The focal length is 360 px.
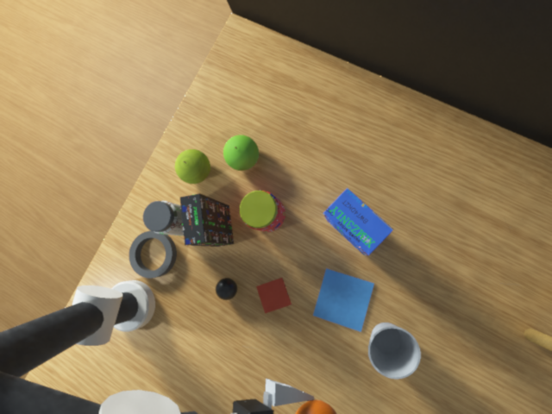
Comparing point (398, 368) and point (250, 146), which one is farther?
point (250, 146)

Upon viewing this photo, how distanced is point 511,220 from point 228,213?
58.1cm

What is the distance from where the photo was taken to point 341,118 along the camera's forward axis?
0.798 m

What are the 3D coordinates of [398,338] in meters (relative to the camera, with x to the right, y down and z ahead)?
(0.246, 0.263, 0.717)

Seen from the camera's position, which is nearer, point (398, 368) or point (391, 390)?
point (398, 368)

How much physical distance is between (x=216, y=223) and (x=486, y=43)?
553mm

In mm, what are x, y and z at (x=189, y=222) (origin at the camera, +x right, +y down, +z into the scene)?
(-157, 29, 650)

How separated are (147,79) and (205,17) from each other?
1.293 ft

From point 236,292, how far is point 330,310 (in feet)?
0.665

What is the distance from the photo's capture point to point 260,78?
2.777ft

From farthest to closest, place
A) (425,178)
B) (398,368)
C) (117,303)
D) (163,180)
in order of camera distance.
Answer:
(163,180) → (425,178) → (117,303) → (398,368)

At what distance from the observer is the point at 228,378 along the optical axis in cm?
77.4

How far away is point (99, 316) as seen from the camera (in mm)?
657

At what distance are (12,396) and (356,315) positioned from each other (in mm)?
573

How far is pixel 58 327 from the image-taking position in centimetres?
53.6

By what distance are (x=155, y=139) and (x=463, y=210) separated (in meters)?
1.338

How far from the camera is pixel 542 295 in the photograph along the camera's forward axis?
26.89 inches

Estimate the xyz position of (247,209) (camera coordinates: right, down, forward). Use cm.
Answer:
(-5.7, 0.4, 70.9)

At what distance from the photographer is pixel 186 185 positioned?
84.8cm

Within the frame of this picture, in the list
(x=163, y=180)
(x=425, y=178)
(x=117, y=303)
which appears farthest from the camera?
(x=163, y=180)

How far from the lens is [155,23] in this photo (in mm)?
1713

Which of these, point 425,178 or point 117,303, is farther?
point 425,178

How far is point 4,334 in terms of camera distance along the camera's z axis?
45.5 centimetres
